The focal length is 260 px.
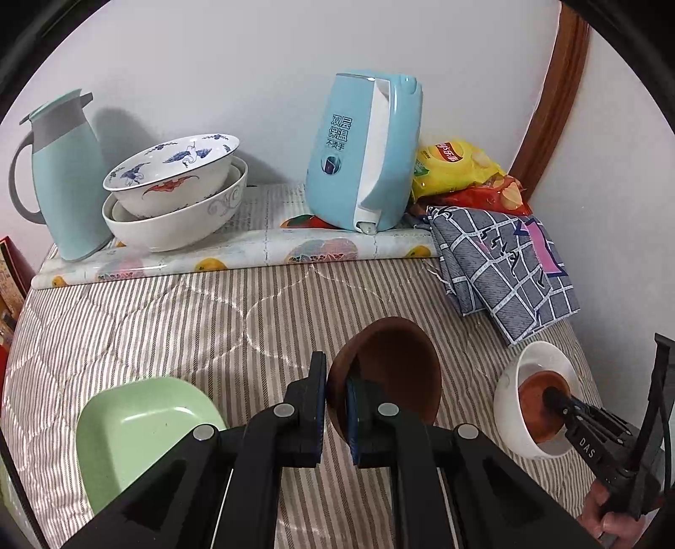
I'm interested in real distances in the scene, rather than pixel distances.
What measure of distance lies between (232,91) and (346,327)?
0.361 m

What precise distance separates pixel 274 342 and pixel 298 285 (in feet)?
0.231

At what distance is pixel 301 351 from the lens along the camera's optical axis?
23.1cm

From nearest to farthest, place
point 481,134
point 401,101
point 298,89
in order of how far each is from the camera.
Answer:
1. point 401,101
2. point 298,89
3. point 481,134

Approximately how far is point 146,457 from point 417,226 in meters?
0.402

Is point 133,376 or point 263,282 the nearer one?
point 133,376

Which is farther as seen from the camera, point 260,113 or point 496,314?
point 260,113

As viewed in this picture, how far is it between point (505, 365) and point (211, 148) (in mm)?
480

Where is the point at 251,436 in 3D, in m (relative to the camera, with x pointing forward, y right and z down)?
(0.062, -0.023, 0.040)

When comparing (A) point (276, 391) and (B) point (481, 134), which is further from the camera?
(B) point (481, 134)

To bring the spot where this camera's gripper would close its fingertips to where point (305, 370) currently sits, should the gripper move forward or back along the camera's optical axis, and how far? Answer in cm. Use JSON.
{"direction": "forward", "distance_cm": 9.0}

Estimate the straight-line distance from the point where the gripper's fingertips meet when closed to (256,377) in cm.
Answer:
11.0

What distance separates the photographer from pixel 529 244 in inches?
11.92

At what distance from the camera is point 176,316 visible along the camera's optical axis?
0.230 meters

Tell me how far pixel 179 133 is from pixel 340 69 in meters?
0.260

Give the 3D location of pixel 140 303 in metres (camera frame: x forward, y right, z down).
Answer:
(0.230, -0.214, 0.011)

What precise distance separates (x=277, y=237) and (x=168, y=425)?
0.723 ft

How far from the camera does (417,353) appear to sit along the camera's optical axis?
12.6cm

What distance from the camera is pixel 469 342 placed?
26.3 cm

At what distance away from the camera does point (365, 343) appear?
0.118 meters

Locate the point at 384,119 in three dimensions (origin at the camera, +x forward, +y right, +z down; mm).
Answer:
(211, 51, -171)

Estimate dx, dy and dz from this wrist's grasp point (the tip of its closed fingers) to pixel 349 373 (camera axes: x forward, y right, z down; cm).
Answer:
(-2.8, 0.7, -0.2)

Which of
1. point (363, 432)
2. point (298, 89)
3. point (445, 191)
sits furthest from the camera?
point (445, 191)

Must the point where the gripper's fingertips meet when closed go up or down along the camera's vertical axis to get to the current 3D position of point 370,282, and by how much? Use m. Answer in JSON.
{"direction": "up", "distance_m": 0.047}

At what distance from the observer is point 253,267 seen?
0.277m

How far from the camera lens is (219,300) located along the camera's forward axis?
0.822ft

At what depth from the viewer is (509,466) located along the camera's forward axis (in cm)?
4.5
